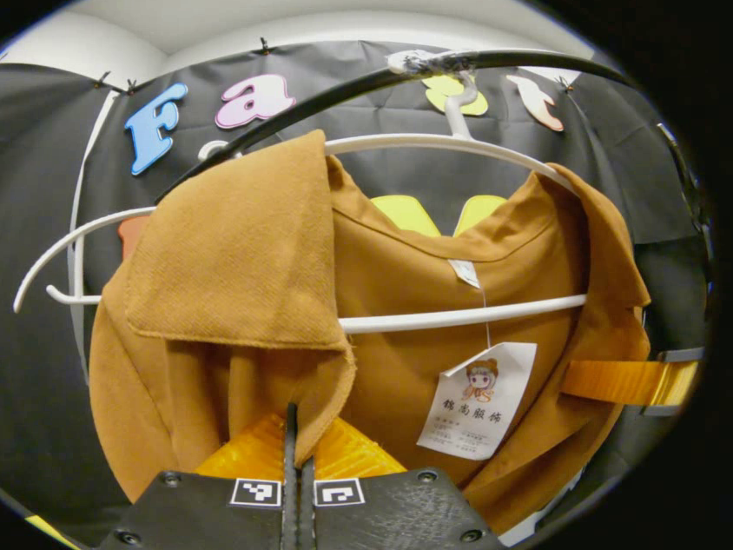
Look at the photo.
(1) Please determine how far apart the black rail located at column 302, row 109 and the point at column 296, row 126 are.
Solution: 0.48 metres
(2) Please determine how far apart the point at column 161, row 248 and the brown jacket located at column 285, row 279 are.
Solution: 0.04 metres
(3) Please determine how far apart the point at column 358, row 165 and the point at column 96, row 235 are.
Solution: 0.72 metres
